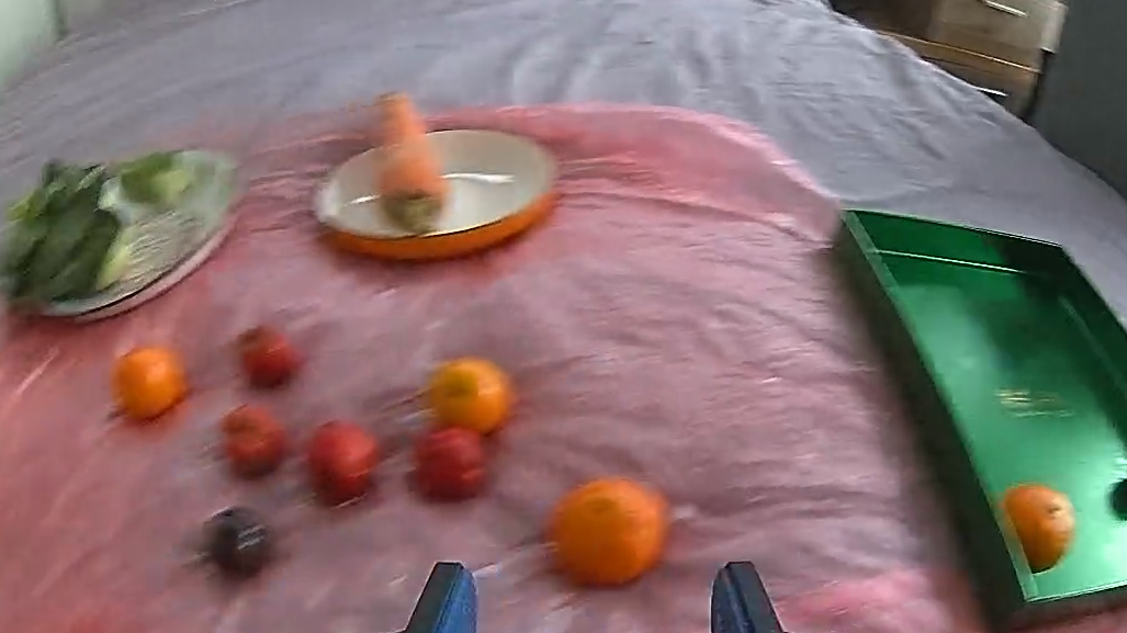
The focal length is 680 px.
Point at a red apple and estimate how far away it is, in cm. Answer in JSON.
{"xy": [452, 455], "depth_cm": 28.5}
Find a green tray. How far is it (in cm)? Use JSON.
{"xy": [1025, 382], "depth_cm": 36.9}
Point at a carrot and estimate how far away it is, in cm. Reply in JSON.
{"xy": [409, 183], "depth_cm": 39.8}
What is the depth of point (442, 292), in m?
0.376
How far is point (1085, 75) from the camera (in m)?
0.617
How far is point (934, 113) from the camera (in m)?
0.682
